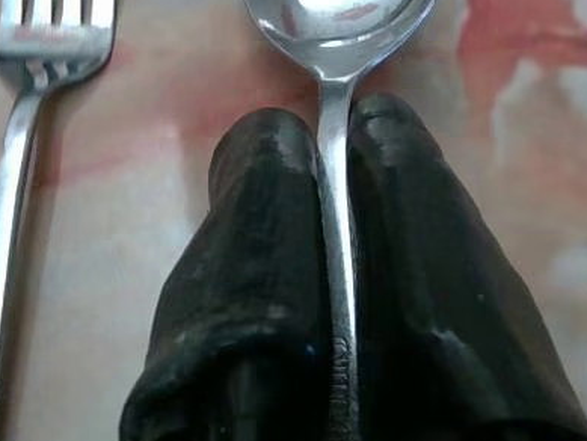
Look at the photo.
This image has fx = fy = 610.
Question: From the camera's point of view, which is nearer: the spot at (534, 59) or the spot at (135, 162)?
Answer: spot at (135, 162)

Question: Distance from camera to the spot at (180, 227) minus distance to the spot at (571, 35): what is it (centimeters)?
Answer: -3.8

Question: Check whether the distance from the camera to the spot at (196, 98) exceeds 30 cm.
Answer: no

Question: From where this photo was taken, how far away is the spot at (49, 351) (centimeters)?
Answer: 9.5

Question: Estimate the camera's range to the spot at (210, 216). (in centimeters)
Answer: 9.1

